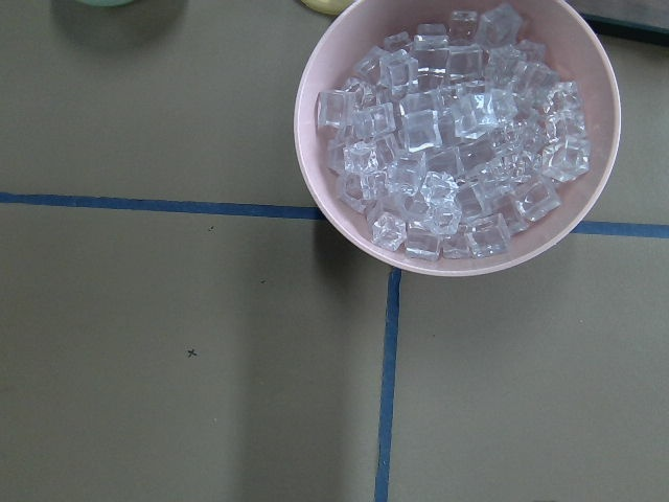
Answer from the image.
Of the ice bowl @ (461, 136) and the point at (189, 154), the one with the larger depth is the point at (189, 154).
From the lens, the point at (586, 32) is about 31.5 cm away.
Comparing the point at (215, 384) and the point at (483, 162), the more distant object is the point at (215, 384).
The distance from the point at (239, 220) to the ice bowl @ (461, 136) is 19.6 cm.
From where the picture was taken, the point at (239, 220) is about 41.9 cm away.
